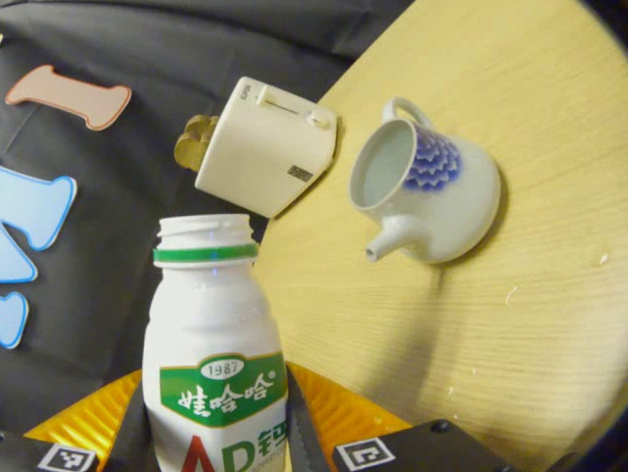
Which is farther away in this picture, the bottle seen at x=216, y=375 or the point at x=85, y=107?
The point at x=85, y=107 is the farther one.

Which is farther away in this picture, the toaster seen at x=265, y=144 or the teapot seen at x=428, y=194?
The toaster is the farther one.

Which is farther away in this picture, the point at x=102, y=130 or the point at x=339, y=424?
The point at x=102, y=130 is the farther one.

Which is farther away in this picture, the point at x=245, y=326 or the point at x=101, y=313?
The point at x=101, y=313 is the farther one.

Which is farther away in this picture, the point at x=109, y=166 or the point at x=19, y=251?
The point at x=109, y=166 is the farther one.

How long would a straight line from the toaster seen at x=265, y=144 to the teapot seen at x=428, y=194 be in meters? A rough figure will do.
Straight line: 0.28m.

